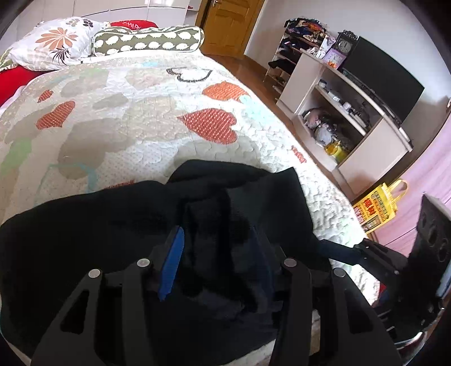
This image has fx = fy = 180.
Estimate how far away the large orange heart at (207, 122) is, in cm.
28.2
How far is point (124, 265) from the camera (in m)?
0.105
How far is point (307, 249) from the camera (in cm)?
16.3
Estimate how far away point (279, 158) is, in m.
0.267
